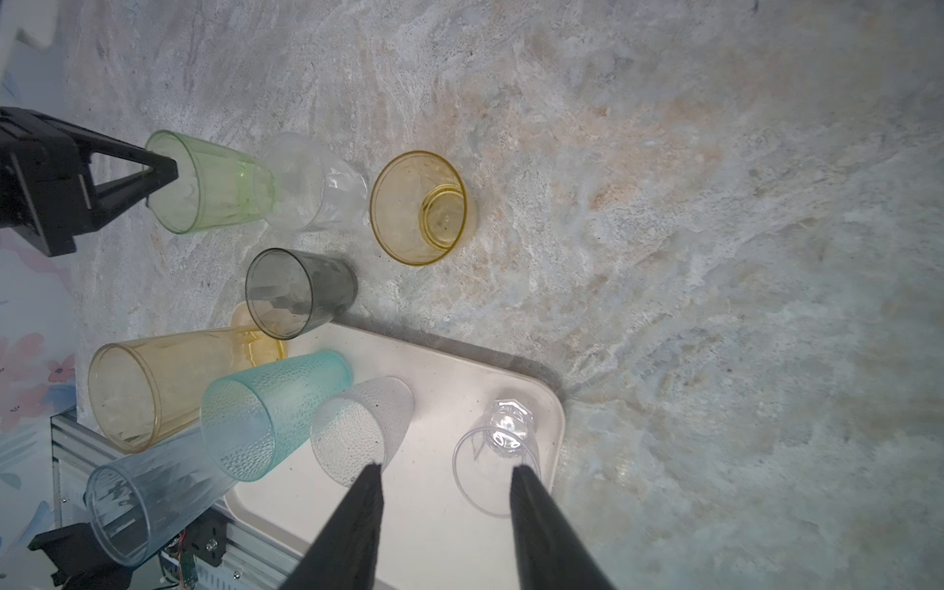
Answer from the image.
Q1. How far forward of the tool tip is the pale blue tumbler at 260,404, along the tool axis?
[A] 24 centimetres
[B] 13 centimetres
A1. [B] 13 centimetres

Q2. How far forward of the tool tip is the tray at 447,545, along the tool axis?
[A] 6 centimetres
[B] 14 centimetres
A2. [B] 14 centimetres

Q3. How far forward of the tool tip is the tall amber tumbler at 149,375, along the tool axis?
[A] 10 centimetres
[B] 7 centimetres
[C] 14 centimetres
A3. [C] 14 centimetres

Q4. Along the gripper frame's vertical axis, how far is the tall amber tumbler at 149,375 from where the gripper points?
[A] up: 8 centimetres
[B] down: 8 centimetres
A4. [B] down: 8 centimetres

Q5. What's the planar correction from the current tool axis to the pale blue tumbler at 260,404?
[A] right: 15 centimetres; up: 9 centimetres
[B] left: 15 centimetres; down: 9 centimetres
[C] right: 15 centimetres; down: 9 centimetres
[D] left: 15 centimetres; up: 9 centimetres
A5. [B] left: 15 centimetres; down: 9 centimetres

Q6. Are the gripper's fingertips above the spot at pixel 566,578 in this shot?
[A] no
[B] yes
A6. [B] yes

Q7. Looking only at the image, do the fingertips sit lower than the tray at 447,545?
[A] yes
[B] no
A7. [B] no

